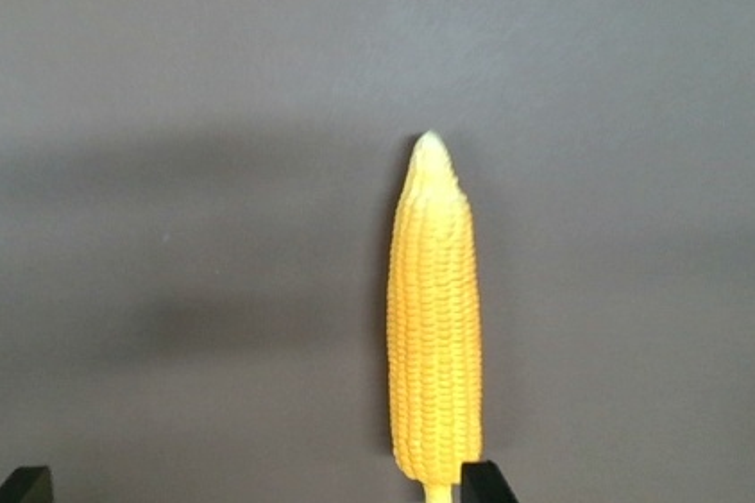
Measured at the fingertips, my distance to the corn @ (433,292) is 0.191 metres.
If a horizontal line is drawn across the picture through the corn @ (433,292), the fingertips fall below it.
